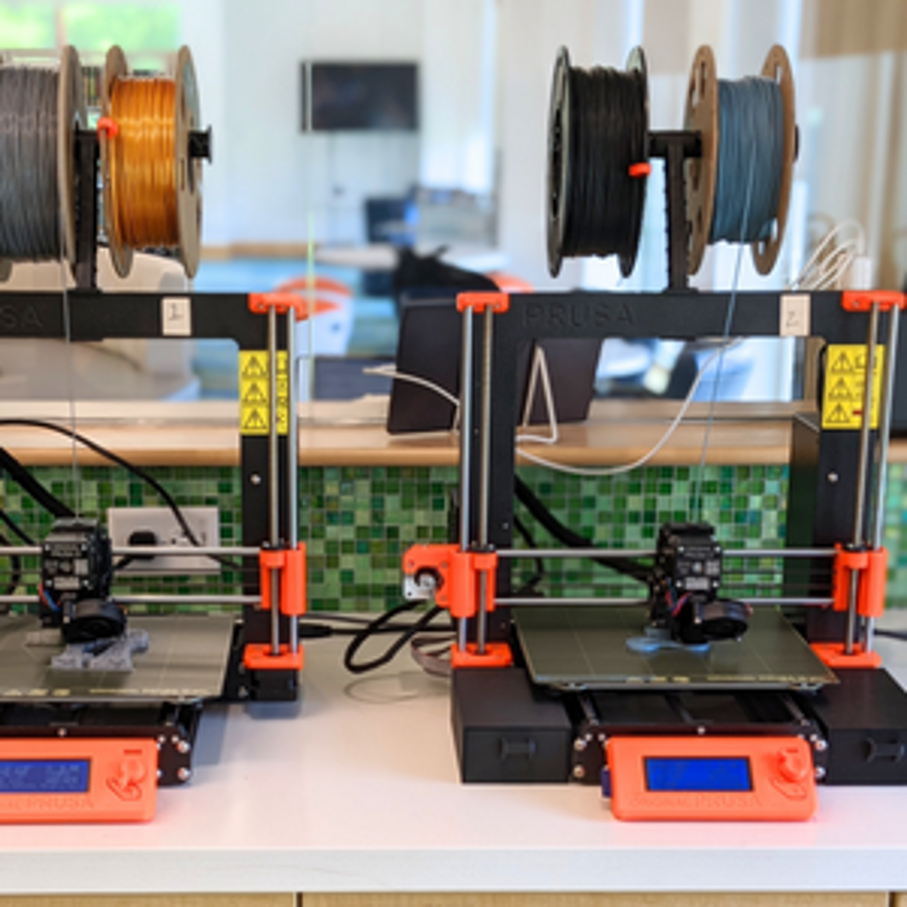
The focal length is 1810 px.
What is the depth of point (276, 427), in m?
1.638
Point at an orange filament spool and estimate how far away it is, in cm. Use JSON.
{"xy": [152, 161], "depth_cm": 159.1}
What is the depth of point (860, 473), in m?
1.667
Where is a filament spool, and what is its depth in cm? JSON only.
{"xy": [28, 158], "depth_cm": 157.9}
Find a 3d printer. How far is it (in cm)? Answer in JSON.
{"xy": [68, 636], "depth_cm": 157.2}
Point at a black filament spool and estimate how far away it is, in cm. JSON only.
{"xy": [597, 161], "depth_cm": 161.2}
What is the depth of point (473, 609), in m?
1.681
